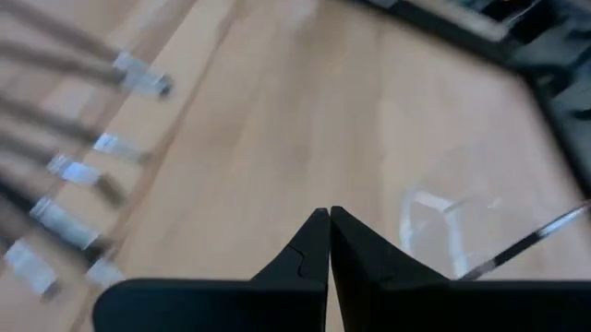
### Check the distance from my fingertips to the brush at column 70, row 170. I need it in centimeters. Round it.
18

